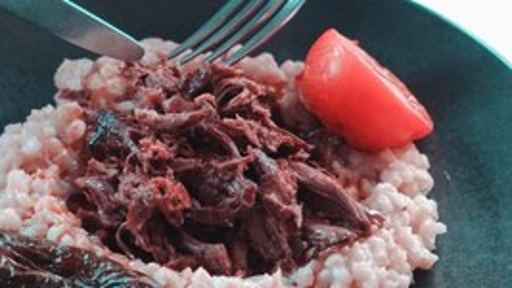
I'm curious how long the tomato wedge near 359,96 is. (Unit: cm)
about 4.7 cm
How far off is the shredded meat near 211,177 from whoever took this picture? (Unit: cm)
about 71.6 cm
What distance separates the tomato wedge near 359,96 from the camera? (Unit: cm)
about 73.3 cm
So how far is the tomato wedge near 359,96 from the shredded meat near 211,177? (Unit: cm)
about 5.9 cm
How long is the shredded meat near 211,177 in reality? (Unit: cm)
about 9.8 cm
